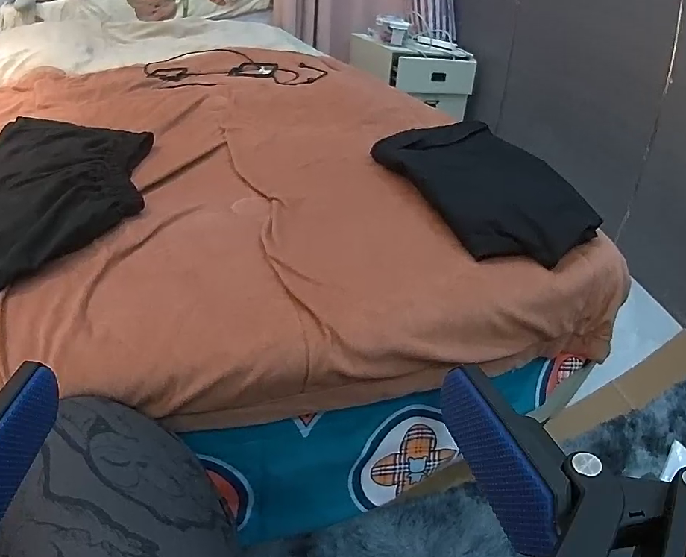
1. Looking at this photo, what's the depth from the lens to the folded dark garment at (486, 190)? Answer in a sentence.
In this image, the depth of the folded dark garment at (486, 190) is roughly 507 mm.
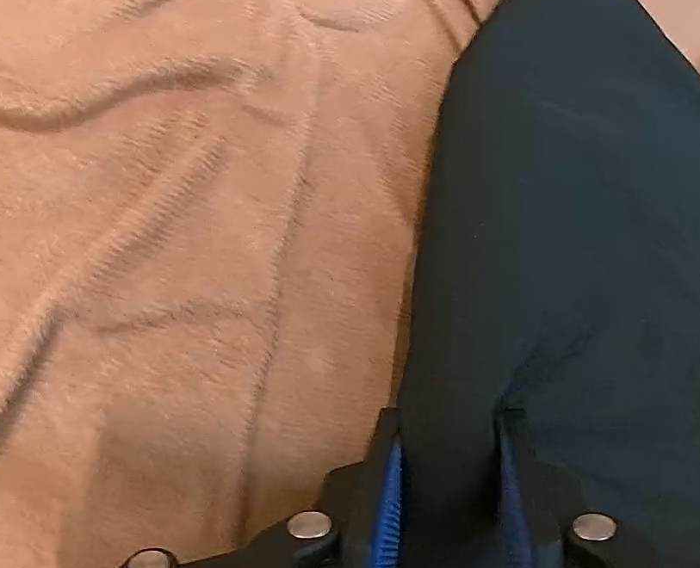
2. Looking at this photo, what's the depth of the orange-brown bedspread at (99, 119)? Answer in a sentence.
In this image, the depth of the orange-brown bedspread at (99, 119) is roughly 126 mm.
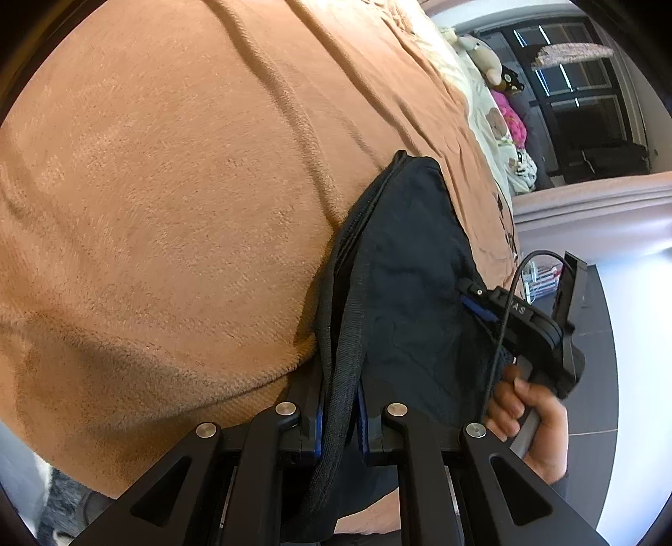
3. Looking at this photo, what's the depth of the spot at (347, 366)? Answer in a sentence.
In this image, the depth of the spot at (347, 366) is roughly 95 mm.
